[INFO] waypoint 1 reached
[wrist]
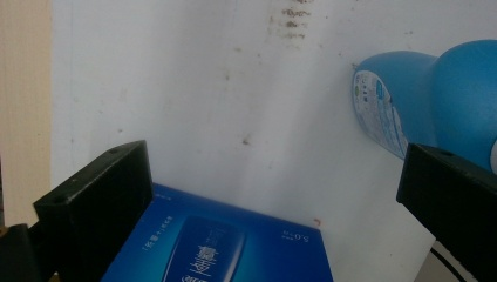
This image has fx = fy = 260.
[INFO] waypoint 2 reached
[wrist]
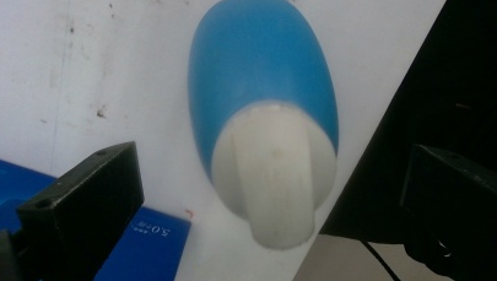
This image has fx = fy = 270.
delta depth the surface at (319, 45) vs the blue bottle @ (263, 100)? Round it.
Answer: The surface at (319, 45) is farther by 0.16 m.
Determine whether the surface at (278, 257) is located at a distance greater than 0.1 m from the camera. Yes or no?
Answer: yes
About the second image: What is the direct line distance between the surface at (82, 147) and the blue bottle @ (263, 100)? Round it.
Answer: Somewhere around 0.26 m.
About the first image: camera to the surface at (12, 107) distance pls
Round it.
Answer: It's about 0.32 m away.
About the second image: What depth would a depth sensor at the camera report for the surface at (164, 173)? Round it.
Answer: About 0.28 m.
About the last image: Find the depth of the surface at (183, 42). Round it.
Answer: The depth is 0.23 m.
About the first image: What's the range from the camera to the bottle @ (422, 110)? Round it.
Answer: That's 0.13 m.
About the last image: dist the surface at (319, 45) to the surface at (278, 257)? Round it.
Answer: Estimated: 0.24 m.
